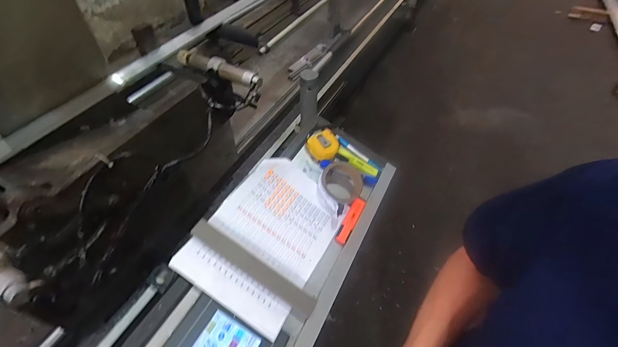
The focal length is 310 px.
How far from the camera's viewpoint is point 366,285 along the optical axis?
1.493 m

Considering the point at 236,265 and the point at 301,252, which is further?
the point at 301,252

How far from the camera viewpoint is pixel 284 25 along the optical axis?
1475mm

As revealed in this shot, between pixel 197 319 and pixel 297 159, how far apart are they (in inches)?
14.57

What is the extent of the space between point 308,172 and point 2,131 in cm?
65.5

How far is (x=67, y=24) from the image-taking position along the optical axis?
25.60 inches

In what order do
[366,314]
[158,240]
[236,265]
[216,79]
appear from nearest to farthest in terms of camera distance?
[236,265] → [216,79] → [158,240] → [366,314]

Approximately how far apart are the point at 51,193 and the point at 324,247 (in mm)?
525

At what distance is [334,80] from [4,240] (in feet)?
5.959

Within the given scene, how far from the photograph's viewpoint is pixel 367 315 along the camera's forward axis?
142.1 cm

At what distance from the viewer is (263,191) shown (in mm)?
621

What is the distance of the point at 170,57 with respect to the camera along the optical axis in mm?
859

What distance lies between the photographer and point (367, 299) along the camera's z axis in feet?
4.791

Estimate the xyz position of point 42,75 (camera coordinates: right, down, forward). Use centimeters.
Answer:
(-57.0, -21.1, 65.3)

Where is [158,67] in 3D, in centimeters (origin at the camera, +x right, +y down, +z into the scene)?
(-42.5, -29.9, 86.4)

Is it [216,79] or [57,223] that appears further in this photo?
[216,79]

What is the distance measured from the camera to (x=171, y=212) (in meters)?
0.886

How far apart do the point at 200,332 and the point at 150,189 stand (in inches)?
16.58

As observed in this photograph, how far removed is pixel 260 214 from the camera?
23.74 inches

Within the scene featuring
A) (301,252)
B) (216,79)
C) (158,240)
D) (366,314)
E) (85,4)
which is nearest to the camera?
(301,252)

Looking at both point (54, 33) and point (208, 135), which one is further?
point (208, 135)

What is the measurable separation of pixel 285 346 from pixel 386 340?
103.0cm

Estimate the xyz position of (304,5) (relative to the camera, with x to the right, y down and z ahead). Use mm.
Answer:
(-20, -774, 1403)
